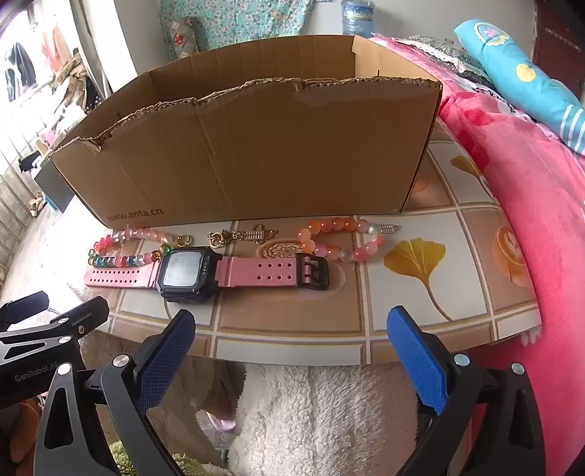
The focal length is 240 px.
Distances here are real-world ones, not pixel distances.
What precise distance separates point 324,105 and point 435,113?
66 millimetres

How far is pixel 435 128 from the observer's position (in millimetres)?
240

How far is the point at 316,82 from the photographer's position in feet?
0.328

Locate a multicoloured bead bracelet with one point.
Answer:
(130,247)

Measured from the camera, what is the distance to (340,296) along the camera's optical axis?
0.150 meters

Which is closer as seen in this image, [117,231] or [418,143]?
[418,143]

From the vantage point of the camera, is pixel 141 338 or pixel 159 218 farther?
pixel 159 218

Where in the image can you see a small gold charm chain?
(245, 234)

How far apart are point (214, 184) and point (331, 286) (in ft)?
0.354

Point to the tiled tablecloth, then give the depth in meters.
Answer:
[426, 261], 0.156 meters

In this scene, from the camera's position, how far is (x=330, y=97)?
0.106 m

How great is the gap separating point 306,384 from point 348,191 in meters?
0.138

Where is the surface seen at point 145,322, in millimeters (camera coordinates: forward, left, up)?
(147, 112, -63)

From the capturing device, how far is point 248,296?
0.510 feet

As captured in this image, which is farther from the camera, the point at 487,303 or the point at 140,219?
the point at 140,219

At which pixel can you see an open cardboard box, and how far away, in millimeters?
[253, 145], 133 millimeters

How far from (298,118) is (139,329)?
0.181m

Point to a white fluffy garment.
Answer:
(322, 415)

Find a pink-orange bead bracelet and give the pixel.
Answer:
[341, 238]

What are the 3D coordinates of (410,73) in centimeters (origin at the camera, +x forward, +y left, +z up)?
(11.8, -8.1, 11.3)

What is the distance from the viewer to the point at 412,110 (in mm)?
106

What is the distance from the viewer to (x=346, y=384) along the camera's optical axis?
0.419 ft

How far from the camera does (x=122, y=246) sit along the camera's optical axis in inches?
7.56
